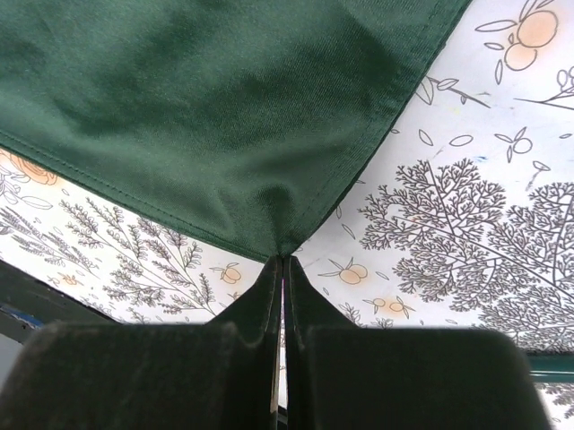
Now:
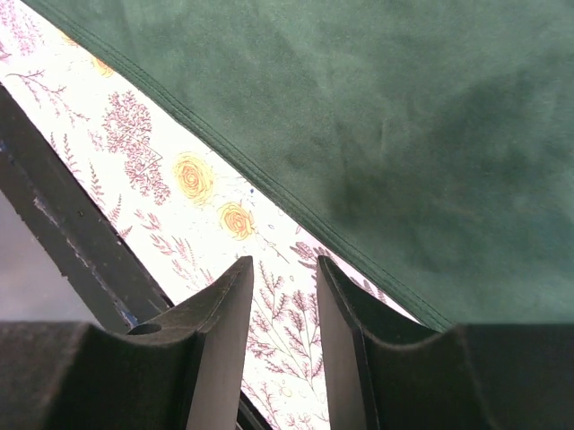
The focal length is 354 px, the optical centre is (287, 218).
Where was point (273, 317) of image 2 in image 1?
[137, 256]
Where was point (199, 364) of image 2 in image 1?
on the gripper
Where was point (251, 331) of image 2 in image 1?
[128, 280]
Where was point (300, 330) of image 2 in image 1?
[167, 258]
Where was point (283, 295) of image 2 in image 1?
[130, 226]
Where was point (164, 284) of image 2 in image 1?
[26, 267]
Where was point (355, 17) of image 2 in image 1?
out of view
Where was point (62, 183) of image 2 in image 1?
out of view
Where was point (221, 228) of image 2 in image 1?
[30, 178]
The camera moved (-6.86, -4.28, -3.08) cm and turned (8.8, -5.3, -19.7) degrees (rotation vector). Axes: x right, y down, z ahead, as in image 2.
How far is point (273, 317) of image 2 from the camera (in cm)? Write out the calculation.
Same point in image 1: (137, 256)
Lens distortion: small
Corrected for the turn = (137, 256) rotated by (-8.8, 5.3, 19.7) degrees = (159, 262)
Shift in x = 159 - 273 = -114 px
Pixels from centre = 159 - 287 = -128 px
Depth = (focal length · move right - pixels from centre · move ahead) / shift = (354 · (-6.86) - (-128) · (-3.08)) / (-114) = (-2428.44 - 394.24) / (-114) = -2822.68 / (-114) = 24.8 cm
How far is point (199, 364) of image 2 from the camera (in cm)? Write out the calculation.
Same point in image 1: it moves with the camera, so can't triangulate
Estimated depth ≈ 6.1 cm
